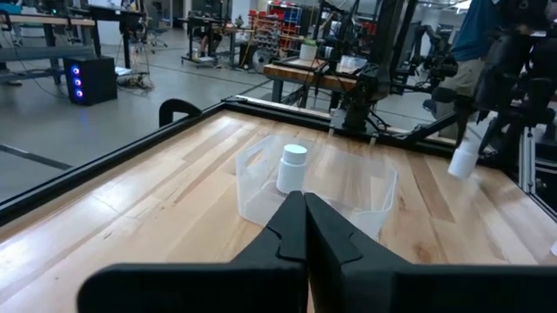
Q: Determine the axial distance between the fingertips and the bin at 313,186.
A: about 35.0 cm
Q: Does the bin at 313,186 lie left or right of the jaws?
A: right
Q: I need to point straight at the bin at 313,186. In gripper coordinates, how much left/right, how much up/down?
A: right: 4.7 cm and down: 15.8 cm
